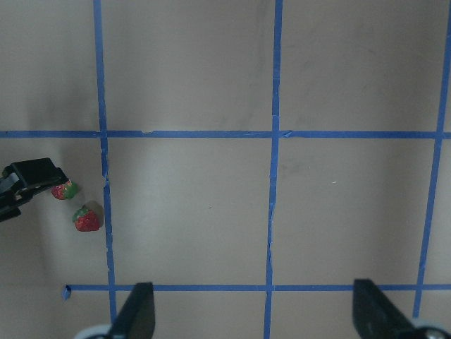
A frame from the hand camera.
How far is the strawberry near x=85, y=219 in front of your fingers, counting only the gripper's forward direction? 29.3cm from the fingertips.
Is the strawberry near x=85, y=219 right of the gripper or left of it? Easy: left.
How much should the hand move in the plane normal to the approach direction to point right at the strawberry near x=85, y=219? You'd move 21.3cm to the left and 4.1cm down.
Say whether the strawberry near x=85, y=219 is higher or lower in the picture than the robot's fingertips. The strawberry near x=85, y=219 is higher in the picture.
